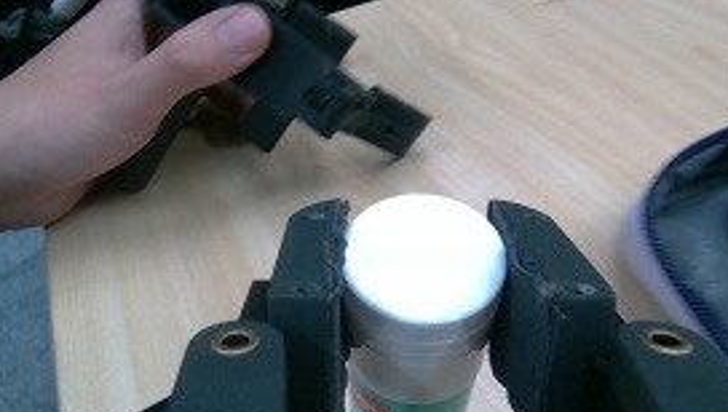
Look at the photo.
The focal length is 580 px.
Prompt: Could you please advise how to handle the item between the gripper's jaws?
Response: Hold it upright with a gentle, steady grip so that it doesn't slip or get crushed.

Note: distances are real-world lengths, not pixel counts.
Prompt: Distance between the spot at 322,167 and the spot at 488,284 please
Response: roughly 20.5cm

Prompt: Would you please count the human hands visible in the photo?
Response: There is one human hand visible.

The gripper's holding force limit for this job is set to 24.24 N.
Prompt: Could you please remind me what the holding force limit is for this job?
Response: The holding force limit for this job is 24.24 N.

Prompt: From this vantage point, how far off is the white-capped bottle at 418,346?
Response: roughly 8.5cm

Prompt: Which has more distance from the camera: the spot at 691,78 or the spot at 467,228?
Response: the spot at 691,78

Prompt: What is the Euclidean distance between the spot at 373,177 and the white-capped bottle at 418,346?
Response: roughly 19.3cm

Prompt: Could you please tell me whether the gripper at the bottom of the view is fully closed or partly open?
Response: Partly open, around an object.

